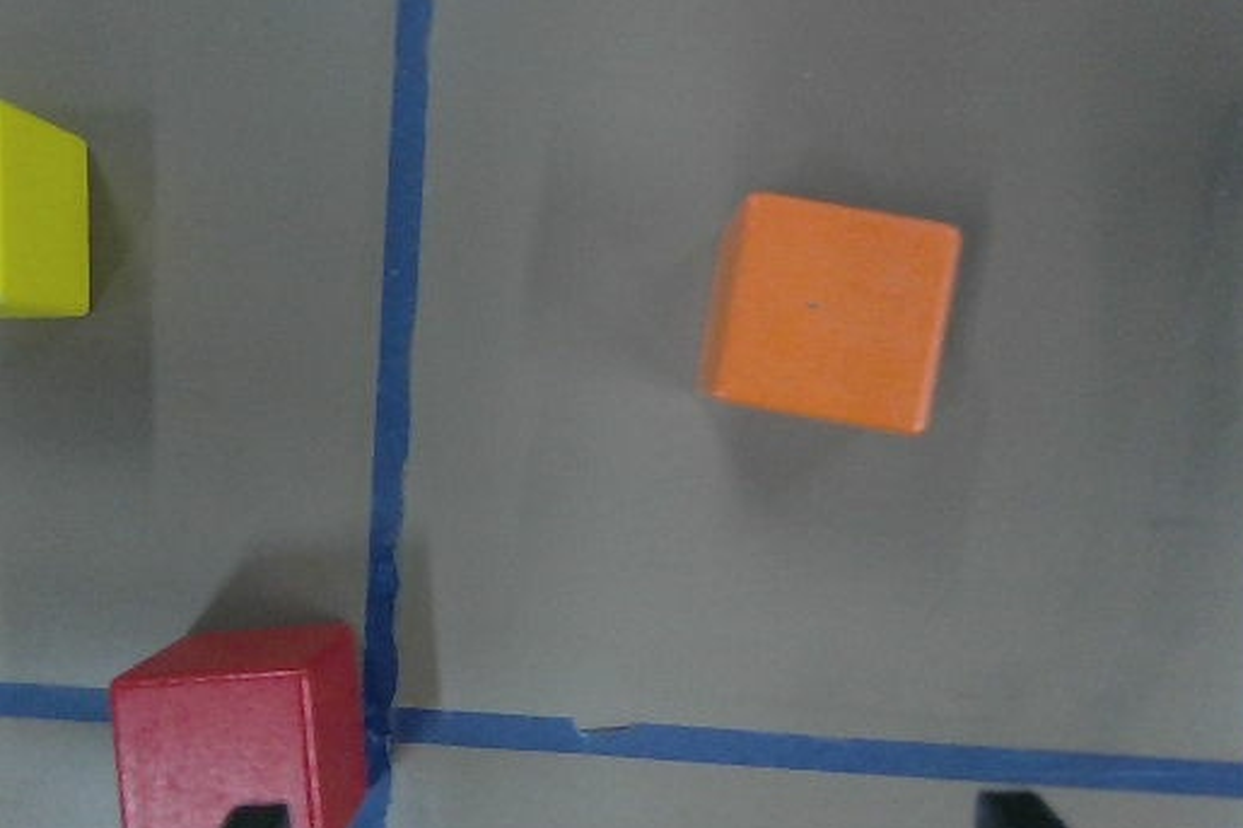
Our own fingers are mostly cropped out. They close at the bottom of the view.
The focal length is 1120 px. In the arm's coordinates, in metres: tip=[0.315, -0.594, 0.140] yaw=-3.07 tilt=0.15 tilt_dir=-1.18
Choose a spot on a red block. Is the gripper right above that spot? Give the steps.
Red block: at (235, 718)
Going straight down, the gripper lands at: (615, 643)
Error right in the image ~ -0.091 m
Error up in the image ~ -0.009 m
Image right, in the arm's axes = (cos(yaw), sin(yaw)) = (cos(-3.07), sin(-3.07)) = (-0.997, -0.072)
Image up, in the arm's axes = (-sin(yaw), cos(yaw)) = (0.072, -0.997)
Move = error right * image right + error up * image up = -0.091 * (-0.997, -0.072) + (-0.009) * (0.072, -0.997) = (0.090, 0.016) m
Goal = tip + move = (0.315, -0.594) + (0.090, 0.016) = (0.405, -0.578) m
Length of the move = sqrt(0.090**2 + 0.016**2) = 0.091 m
Lined up (within 0.02 m)? 0.091 >= 0.02, so no
